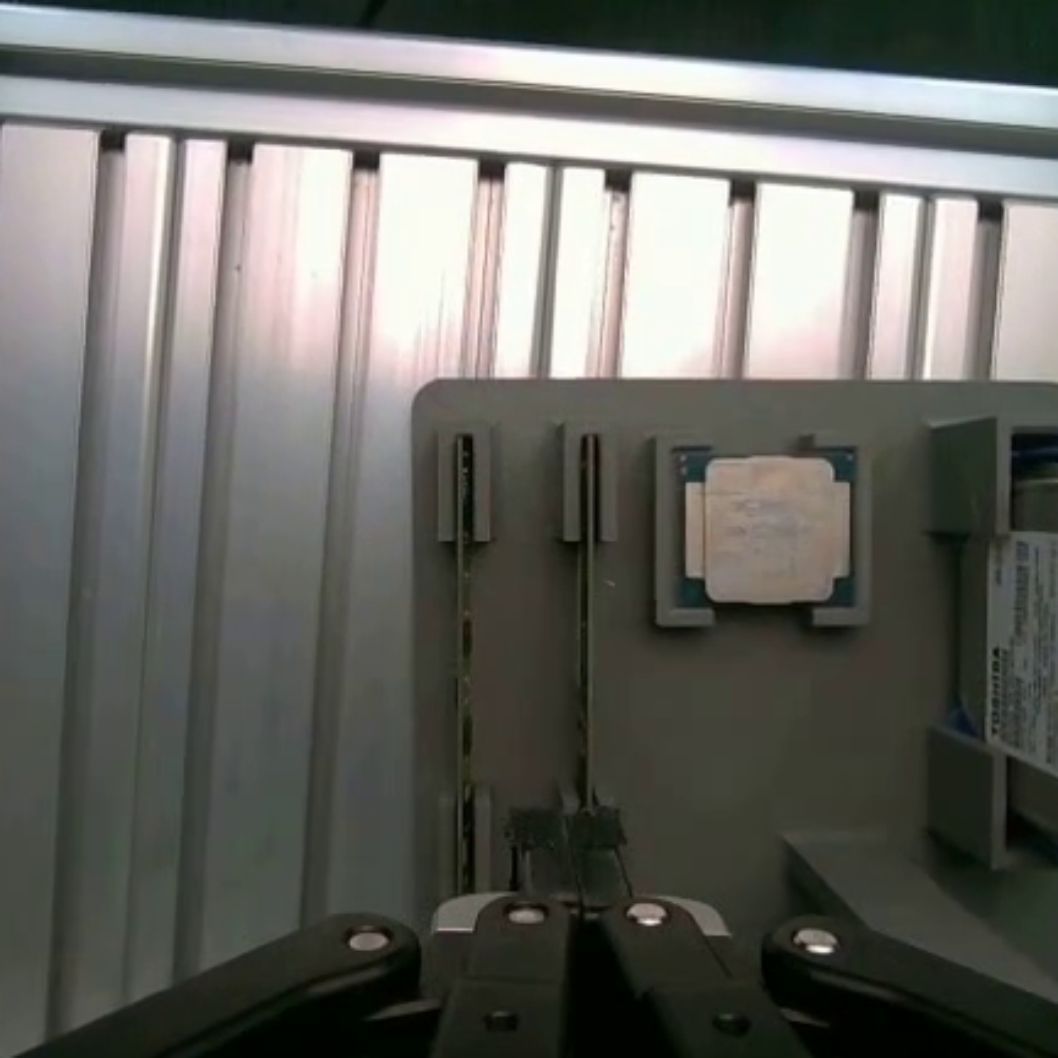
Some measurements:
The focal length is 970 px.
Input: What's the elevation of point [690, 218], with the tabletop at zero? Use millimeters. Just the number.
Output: 0
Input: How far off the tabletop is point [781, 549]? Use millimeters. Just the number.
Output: 22
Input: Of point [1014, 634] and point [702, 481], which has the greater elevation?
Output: point [1014, 634]
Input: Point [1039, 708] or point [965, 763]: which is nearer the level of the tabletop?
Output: point [965, 763]
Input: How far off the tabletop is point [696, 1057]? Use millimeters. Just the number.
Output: 229
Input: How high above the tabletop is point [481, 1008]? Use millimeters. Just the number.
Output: 221
